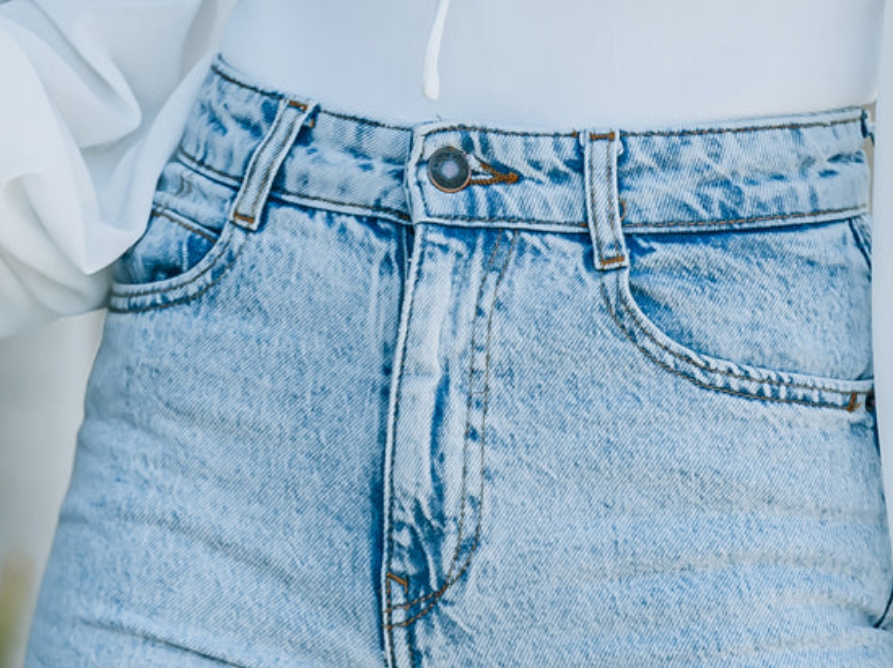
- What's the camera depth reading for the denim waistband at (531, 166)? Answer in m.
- about 1.4 meters
